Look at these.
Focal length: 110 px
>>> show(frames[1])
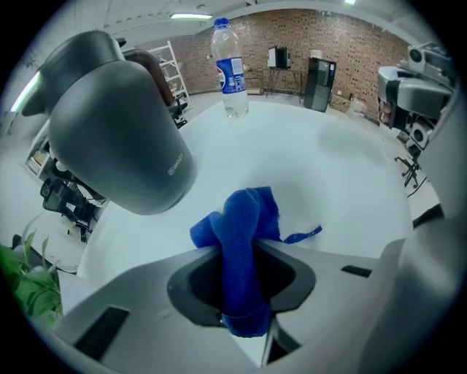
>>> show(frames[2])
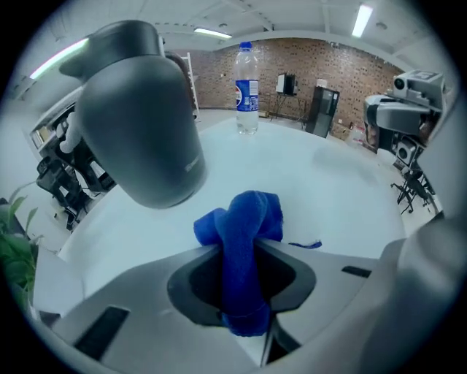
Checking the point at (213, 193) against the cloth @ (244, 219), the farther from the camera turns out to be the point at (213, 193).
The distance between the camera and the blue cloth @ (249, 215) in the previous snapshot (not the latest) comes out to 4.0 inches.
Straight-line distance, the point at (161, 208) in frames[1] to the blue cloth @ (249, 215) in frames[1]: 4.5 inches.
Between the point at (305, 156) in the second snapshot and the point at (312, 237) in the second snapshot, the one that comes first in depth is the point at (312, 237) in the second snapshot.
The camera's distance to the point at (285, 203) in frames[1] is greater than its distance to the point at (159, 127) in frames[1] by 1.5 inches.
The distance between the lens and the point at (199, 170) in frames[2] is 5.8 inches.
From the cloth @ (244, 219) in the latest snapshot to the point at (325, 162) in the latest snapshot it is 9.1 inches.
